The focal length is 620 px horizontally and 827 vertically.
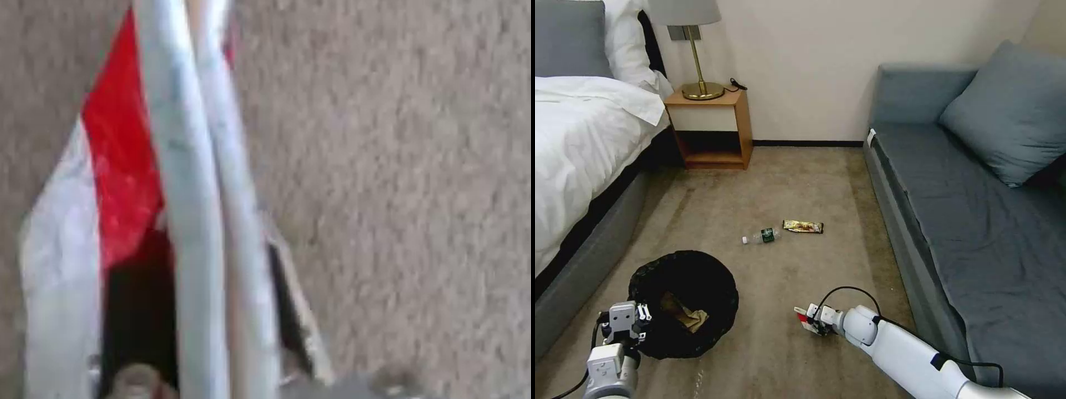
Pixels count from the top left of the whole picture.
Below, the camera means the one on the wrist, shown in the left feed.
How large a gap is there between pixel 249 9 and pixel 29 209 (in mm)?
68

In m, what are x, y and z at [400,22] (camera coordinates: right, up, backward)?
(0.036, 0.037, -0.177)

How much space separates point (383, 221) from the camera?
165mm

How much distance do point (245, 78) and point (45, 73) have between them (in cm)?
5.0

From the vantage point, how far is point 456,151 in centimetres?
17.8

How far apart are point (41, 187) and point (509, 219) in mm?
125

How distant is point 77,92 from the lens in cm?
13.4

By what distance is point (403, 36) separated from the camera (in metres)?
0.177

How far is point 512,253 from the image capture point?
18.0 cm

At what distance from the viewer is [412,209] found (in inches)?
6.66

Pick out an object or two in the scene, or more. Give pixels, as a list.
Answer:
- packet (111,191)

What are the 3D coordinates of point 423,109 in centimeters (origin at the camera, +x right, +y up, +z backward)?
(4.1, 1.9, -17.5)

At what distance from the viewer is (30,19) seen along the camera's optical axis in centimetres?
13.2

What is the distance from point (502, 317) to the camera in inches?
6.90

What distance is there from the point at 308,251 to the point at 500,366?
0.185 feet
